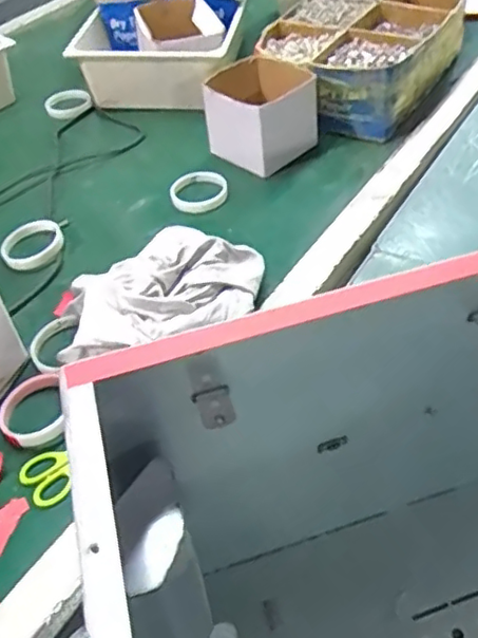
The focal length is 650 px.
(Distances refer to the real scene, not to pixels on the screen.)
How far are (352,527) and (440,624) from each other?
0.102 metres

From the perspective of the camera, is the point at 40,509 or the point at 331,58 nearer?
the point at 40,509

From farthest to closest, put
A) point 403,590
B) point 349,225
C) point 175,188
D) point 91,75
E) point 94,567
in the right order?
point 91,75, point 175,188, point 349,225, point 403,590, point 94,567

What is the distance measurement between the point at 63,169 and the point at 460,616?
0.822 metres

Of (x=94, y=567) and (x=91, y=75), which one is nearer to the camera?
(x=94, y=567)

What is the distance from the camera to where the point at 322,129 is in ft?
3.418

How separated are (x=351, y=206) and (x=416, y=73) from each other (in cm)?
31.3

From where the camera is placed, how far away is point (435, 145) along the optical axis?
1009 mm

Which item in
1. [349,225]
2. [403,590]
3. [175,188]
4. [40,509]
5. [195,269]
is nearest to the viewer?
[403,590]

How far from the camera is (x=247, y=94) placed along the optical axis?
104.9cm

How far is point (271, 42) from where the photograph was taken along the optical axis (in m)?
1.079

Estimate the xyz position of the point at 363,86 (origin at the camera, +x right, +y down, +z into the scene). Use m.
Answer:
(0.191, -0.358, 0.970)

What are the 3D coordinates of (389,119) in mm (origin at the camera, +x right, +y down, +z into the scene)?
(237, -313, 995)

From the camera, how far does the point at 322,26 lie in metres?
1.095

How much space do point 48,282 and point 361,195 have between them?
452mm

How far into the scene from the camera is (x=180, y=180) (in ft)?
3.188

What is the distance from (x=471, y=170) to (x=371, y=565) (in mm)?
638

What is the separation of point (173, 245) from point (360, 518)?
36.9 cm

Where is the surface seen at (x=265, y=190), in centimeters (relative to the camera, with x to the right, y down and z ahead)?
(4.0, -19.3, 96.4)

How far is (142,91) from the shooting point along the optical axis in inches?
44.66

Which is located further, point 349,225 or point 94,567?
point 349,225

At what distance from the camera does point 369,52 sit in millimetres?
1023

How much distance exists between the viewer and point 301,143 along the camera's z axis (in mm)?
989
